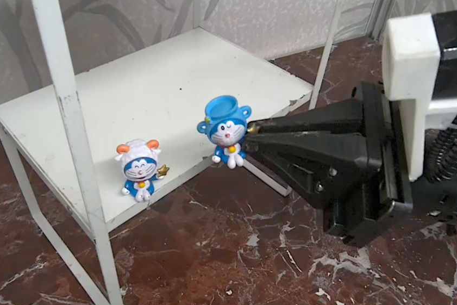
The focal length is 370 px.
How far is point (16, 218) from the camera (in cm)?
49.1
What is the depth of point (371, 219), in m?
0.24
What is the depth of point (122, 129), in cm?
35.8
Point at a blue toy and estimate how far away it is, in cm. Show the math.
Pixel: (223, 125)
Endpoints: (217, 163), (228, 95)
Apparent span = √((228 - 217)² + (163 - 95)²) = 69 px
Actual span ≈ 4.8 cm
Distance from the camera = focal length · actual span / apparent span = 370 · 4.8 / 69 = 25.7 cm
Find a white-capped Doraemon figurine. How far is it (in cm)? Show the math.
Pixel: (136, 154)
Endpoints: (135, 140), (143, 202)
Apparent span = √((143 - 135)² + (202 - 140)²) = 63 px
Actual span ≈ 4.9 cm
Distance from the camera = focal length · actual span / apparent span = 370 · 4.9 / 63 = 28.8 cm
